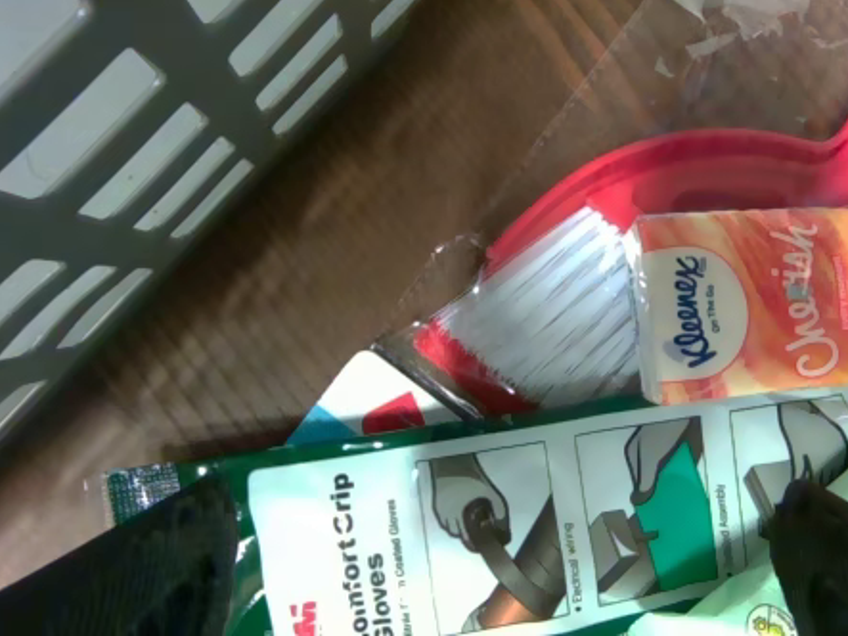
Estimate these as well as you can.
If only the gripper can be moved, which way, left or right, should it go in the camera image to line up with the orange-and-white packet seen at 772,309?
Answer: right
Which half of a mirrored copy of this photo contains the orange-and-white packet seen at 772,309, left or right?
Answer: left
